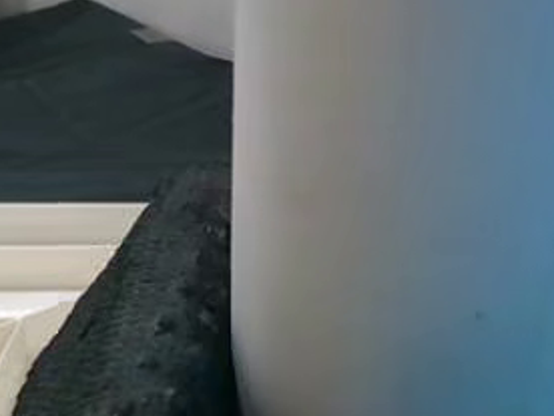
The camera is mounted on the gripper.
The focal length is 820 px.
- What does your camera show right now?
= It shows a close-up of a smooth whitish-to-blue surface next to dark, fabric-like material, with some cream-coloured bands at the lower left.
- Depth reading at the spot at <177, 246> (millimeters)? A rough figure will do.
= 73
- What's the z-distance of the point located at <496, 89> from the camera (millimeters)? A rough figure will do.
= 52
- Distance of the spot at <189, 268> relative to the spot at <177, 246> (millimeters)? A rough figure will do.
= 3
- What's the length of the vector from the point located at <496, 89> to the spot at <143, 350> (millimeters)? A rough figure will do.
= 33
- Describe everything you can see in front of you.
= A smooth, pale surface with a bluish tint toward its right side fills the right part of the view, very close to the camera. To its left is a dark, rough-textured, fabric-like object, with a flat dark greenish-grey surface behind it. Cream-coloured horizontal bands show at the lower left, and something whitish is at the top.
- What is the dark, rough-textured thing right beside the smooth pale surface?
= It looks like a piece of dark, textured fabric, though it's hard to be certain.
